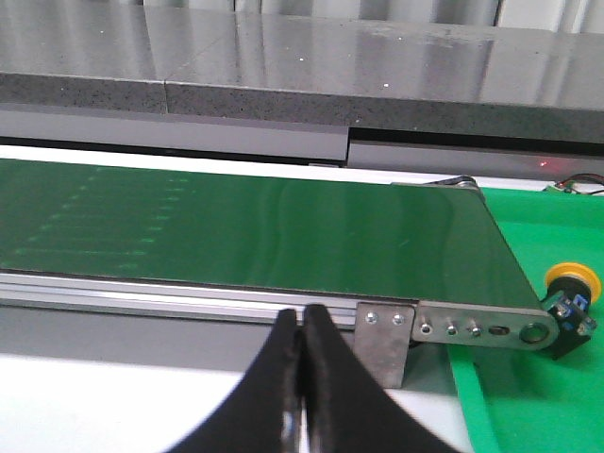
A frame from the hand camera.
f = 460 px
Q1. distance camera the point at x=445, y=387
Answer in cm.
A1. 30.5

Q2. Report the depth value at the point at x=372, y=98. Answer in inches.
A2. 21.0

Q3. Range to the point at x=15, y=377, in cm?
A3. 30.0

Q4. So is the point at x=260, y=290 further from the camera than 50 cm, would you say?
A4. no

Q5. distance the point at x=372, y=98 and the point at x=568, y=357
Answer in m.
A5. 0.328

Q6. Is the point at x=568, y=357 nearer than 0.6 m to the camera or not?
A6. yes

